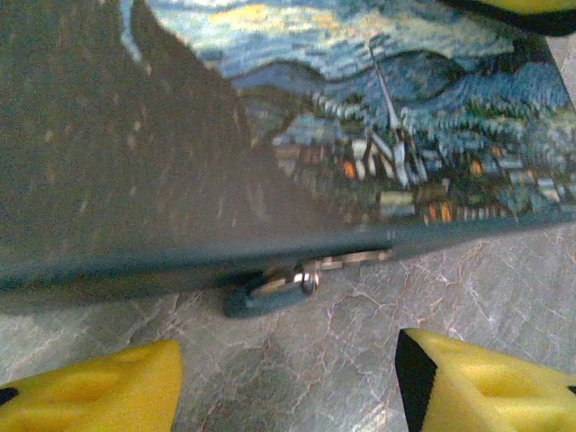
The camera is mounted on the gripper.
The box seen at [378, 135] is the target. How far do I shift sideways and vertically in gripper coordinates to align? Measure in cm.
right by 1.9 centimeters; up by 5.5 centimeters
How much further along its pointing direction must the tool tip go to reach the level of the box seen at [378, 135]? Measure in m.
0.005 meters
